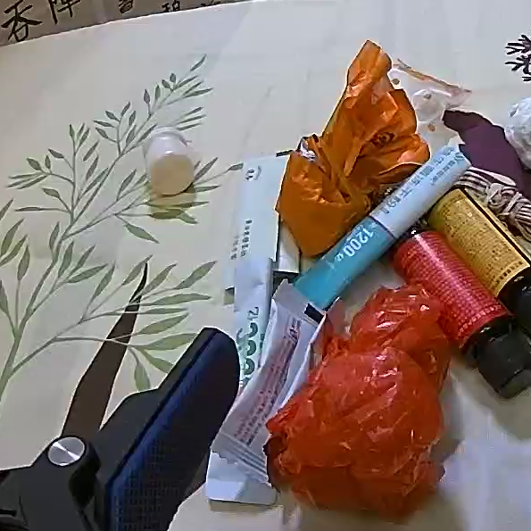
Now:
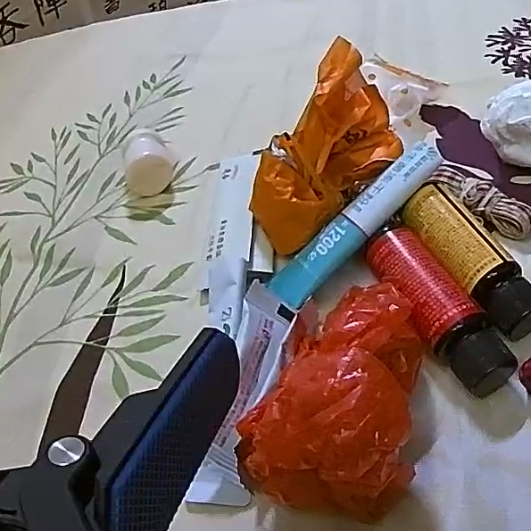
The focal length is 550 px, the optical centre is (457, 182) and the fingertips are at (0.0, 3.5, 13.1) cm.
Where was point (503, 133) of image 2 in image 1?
[527, 140]
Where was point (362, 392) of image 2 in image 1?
[398, 391]
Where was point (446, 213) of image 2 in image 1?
[473, 217]
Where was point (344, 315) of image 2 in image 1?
[374, 315]
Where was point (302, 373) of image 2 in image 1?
[337, 372]
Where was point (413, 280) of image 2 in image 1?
[441, 282]
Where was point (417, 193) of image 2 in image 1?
[444, 197]
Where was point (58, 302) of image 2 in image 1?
[78, 299]
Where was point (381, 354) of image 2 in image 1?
[413, 354]
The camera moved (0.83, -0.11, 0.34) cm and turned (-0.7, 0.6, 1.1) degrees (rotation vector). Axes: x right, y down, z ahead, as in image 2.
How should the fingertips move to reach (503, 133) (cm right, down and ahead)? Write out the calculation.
Match in image 1: (527, 140)
Lens distortion: small
Corrected for the turn = (527, 140) rotated by (0.7, -0.6, -1.1) degrees = (520, 132)
Parallax in x = 520 - 503 = 17 px
Pixels from centre = 520 - 457 = 63 px
Depth = (focal length * move right - pixels from centre * move ahead) / parallax = (550 * 0.83 - 63 * 0.34) / 17 = (456.5 - 21.42) / 17 = 435.08 / 17 = 25.6 cm
Right of the camera = (x - centre x) * depth / focal length = (503 - 457) * 25.6 / 550 = 2.1 cm
Down from the camera = (y - centre y) * depth / focal length = (133 - 182) * 25.6 / 550 = -2.3 cm
Offset = (right, down, depth) - fingertips = (2.1, -2.3, 25.6) - (0.0, 3.5, 13.1) = (2.1, -5.8, 12.5) cm
Between the fingers? no
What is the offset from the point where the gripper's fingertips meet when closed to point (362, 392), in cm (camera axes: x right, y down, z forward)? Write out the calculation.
Match in image 1: (398, 391)
Lens distortion: large, but it mostly cancels out here
Corrected for the turn = (398, 391) rotated by (0.7, -0.6, -1.1) degrees = (396, 385)
Parallax in x = 396 - 362 = 34 px
Pixels from centre = 396 - 457 = -61 px
Depth = (focal length * move right - pixels from centre * move ahead) / parallax = (550 * 0.83 - (-61) * 0.34) / 34 = (456.5 - (-20.74)) / 34 = 477.24 / 34 = 14.0 cm
Right of the camera: about -2.6 cm
Down from the camera: about 5.7 cm
Offset = (right, down, depth) - fingertips = (-2.6, 5.7, 14.0) - (0.0, 3.5, 13.1) = (-2.6, 2.2, 0.9) cm
Between the fingers? no
